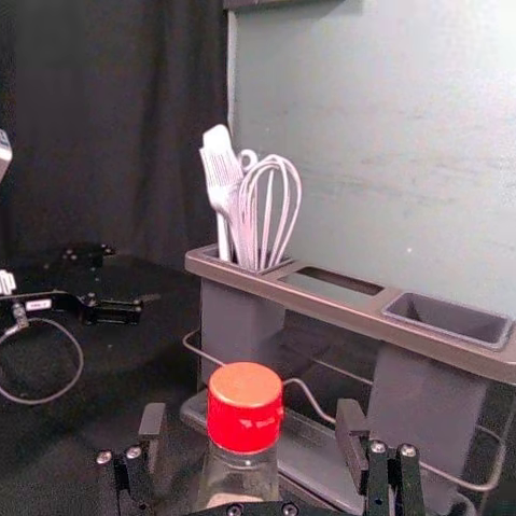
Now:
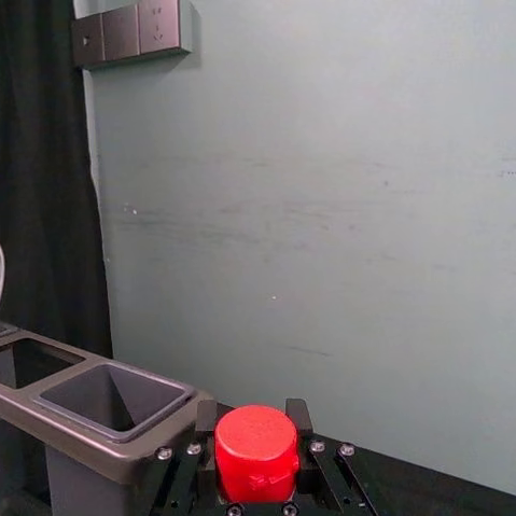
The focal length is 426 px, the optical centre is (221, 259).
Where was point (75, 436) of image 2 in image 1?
[449, 343]
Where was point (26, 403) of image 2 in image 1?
[379, 316]
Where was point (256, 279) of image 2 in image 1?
[393, 231]
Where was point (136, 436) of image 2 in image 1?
[503, 348]
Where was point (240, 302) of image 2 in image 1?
[372, 251]
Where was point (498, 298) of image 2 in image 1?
out of view
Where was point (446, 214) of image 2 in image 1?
out of view
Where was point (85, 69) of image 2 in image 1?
[231, 10]
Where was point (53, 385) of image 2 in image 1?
[387, 304]
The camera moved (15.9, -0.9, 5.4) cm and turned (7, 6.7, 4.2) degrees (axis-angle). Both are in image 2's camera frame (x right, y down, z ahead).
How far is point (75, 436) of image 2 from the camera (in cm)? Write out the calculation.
Same point in image 1: (449, 343)
Lens distortion: small
Without the rotation = (449, 343) rotated by (-7, -6.7, -4.2) degrees = (401, 377)
Parallax in x = 401 - 75 = 326 px
Pixels from centre = 401 - 221 = 180 px
Depth = (focal length · move right - pixels from centre · move ahead) / parallax = (426 · 15.9 - 180 · 5.4) / 326 = (6773.4 - 972) / 326 = 5801.4 / 326 = 17.8 cm
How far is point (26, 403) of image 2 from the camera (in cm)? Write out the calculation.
Same point in image 1: (379, 316)
Lens distortion: small
Without the rotation = (379, 316) rotated by (-7, -6.7, -4.2) degrees = (333, 357)
Parallax in x = 333 - 26 = 307 px
Pixels from centre = 333 - 221 = 112 px
Depth = (focal length · move right - pixels from centre · move ahead) / parallax = (426 · 15.9 - 112 · 5.4) / 307 = (6773.4 - 604.8) / 307 = 6168.6 / 307 = 20.1 cm
